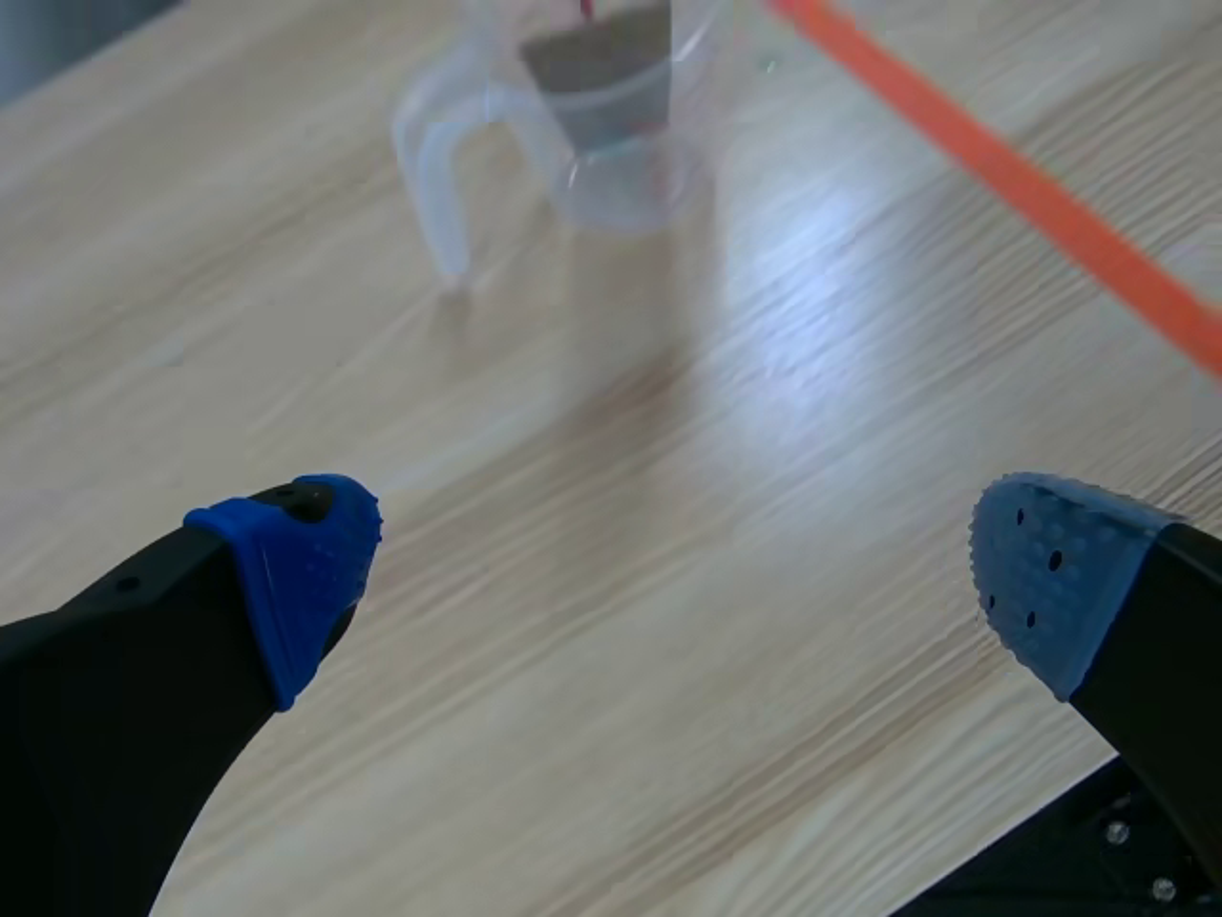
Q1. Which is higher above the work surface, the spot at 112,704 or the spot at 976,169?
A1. The spot at 112,704 is higher.

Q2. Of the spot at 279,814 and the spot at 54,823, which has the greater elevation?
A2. The spot at 54,823 is higher.

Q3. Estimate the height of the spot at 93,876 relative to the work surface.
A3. Its height is 20.0 centimetres.

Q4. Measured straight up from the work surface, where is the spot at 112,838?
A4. It's 19.8 centimetres up.

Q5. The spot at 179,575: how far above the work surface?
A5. Its height is 20.0 centimetres.

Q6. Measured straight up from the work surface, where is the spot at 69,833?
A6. It's 20.4 centimetres up.

